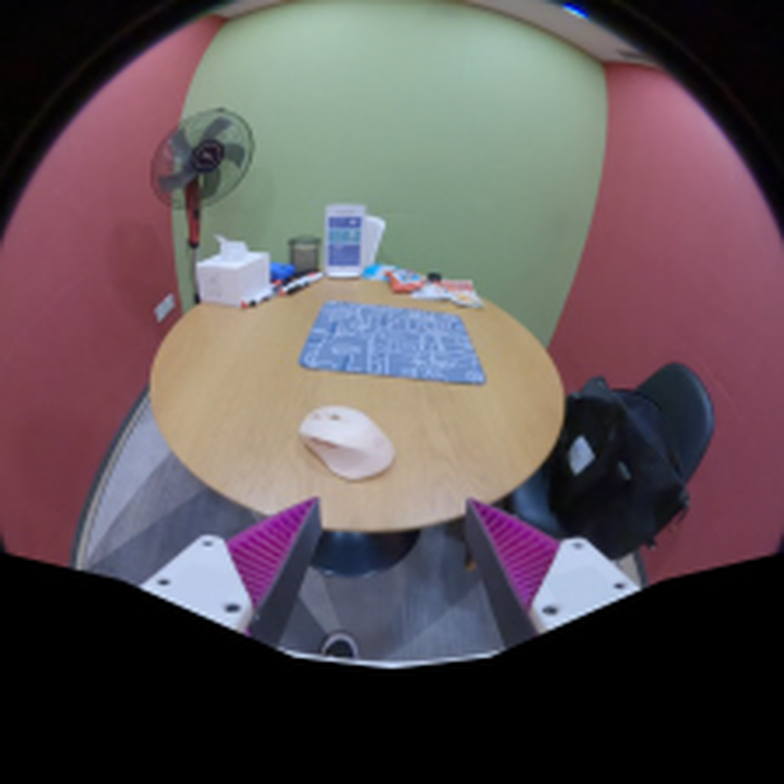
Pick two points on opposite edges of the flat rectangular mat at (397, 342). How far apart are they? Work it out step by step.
True span ≈ 30.9 cm
Endpoints: (308, 333), (475, 350)
Apparent span = √((475 - 308)² + (350 - 333)²) = 168 px
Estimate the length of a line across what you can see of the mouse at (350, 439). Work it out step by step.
True span ≈ 6.8 cm
Endpoints: (325, 465), (370, 420)
Apparent span = √((370 - 325)² + (465 - 420)²) = 64 px
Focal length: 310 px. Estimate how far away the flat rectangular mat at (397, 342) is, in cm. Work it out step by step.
Distance from the camera = focal length × true span / apparent span = 310 × 30.9 / 168 = 57.0 cm
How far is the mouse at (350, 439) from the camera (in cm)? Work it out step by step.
Distance from the camera = focal length × true span / apparent span = 310 × 6.8 / 64 = 32.9 cm
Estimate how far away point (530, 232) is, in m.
1.408
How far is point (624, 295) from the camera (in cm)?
116.0
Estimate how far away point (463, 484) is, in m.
0.328
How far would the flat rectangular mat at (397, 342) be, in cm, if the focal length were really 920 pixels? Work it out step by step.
Distance from the camera = focal length × true span / apparent span = 920 × 30.9 / 168 = 169.2 cm
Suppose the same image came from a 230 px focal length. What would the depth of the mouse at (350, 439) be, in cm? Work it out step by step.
Distance from the camera = focal length × true span / apparent span = 230 × 6.8 / 64 = 24.4 cm
